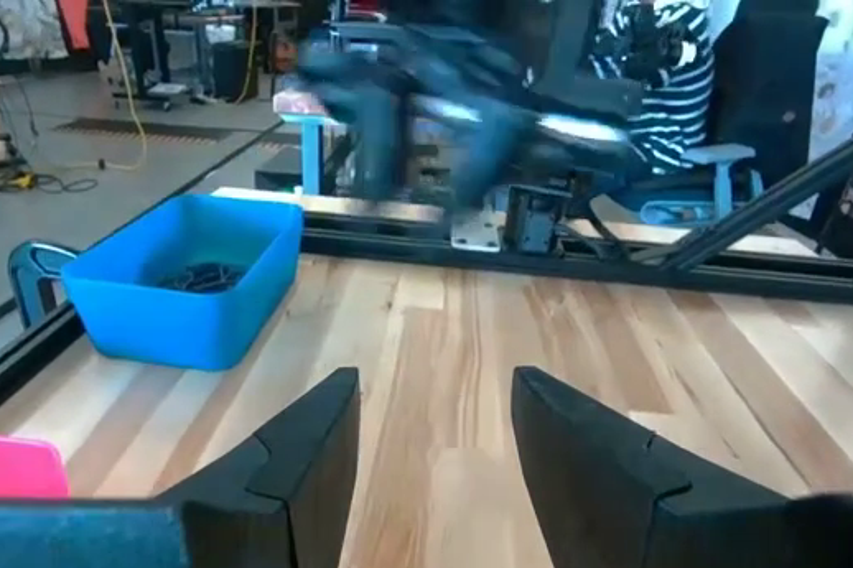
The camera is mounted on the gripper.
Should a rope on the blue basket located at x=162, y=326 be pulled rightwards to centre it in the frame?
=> yes
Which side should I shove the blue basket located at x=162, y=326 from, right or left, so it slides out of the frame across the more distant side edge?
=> left
